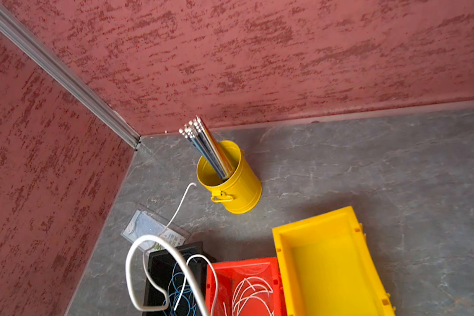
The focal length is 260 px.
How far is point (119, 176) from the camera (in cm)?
86.6
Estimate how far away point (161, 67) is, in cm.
58.8
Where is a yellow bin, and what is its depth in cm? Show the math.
Location: (237, 193)
Endpoints: (210, 192), (249, 166)
Size in pixels = √((249 − 210)² + (192 − 166)²) = 47 px
Actual size ≈ 8.3 cm
Depth = focal length × actual size ÷ size in pixels = 260 × 8.3 ÷ 47 = 45.9 cm
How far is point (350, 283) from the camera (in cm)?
39.5
